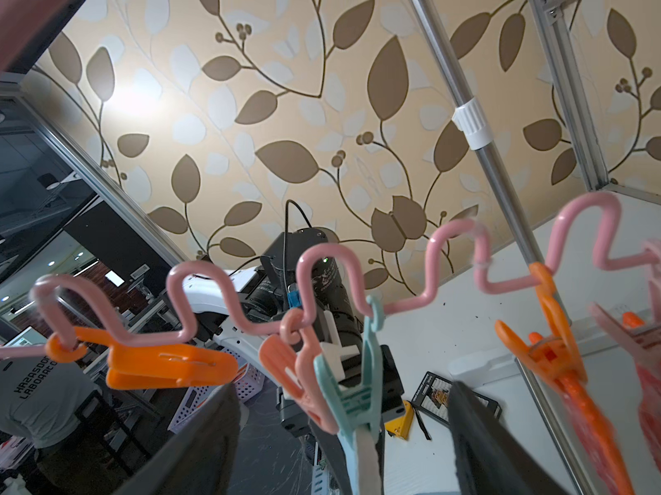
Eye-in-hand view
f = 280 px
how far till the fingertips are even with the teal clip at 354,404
1.2 centimetres
